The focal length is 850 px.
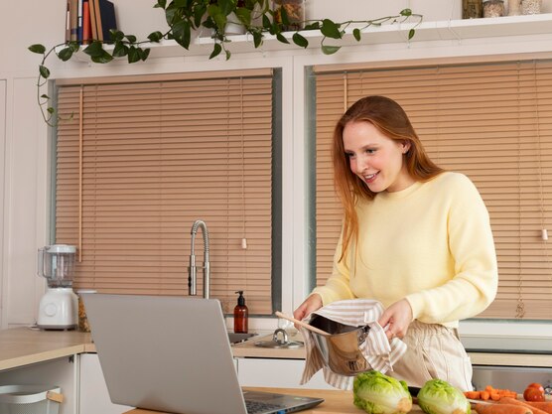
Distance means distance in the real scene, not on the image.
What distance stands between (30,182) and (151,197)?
1.91 ft

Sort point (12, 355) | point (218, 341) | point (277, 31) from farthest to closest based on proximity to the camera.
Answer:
point (277, 31), point (12, 355), point (218, 341)

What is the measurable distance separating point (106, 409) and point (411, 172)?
161cm

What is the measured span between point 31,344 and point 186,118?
119cm

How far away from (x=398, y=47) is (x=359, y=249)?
5.19 ft

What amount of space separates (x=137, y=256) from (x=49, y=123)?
28.5 inches

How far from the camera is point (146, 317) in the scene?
5.43 ft

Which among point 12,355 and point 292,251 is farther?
point 292,251

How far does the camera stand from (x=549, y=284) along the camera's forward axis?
332cm

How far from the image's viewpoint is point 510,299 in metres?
3.35

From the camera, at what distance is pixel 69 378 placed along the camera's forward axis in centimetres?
312

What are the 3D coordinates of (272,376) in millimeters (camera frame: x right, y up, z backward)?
(-12, -595, -2990)

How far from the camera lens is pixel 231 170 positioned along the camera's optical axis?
11.9ft

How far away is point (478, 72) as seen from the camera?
136 inches

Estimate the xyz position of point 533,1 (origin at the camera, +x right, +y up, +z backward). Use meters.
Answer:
(0.98, 0.78, -3.23)

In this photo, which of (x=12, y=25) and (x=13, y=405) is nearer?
(x=13, y=405)

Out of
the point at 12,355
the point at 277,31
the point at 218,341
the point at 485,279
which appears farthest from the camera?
the point at 277,31

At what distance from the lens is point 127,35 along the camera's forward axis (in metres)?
3.74

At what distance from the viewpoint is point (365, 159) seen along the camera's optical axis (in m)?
2.04

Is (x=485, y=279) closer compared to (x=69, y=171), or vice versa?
(x=485, y=279)

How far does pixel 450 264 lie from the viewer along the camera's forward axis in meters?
2.05

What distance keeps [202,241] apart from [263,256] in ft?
0.91

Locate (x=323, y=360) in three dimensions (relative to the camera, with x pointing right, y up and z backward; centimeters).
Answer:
(10, -32, -177)
